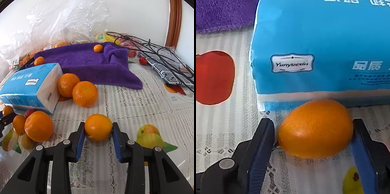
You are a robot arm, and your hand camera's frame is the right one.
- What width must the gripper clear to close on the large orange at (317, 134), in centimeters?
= 4.0
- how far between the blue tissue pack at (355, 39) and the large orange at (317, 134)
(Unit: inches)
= 2.0
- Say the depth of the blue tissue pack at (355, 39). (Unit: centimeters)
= 9.8
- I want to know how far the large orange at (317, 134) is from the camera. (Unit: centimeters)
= 10.1
